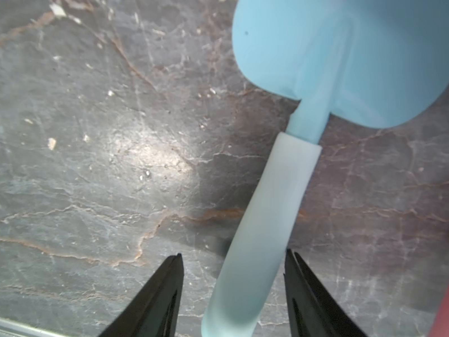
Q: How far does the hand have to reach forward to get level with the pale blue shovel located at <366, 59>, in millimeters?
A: around 15 millimeters
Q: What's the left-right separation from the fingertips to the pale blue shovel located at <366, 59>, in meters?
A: right: 0.049 meters
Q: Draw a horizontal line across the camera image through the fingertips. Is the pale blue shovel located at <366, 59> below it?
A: no
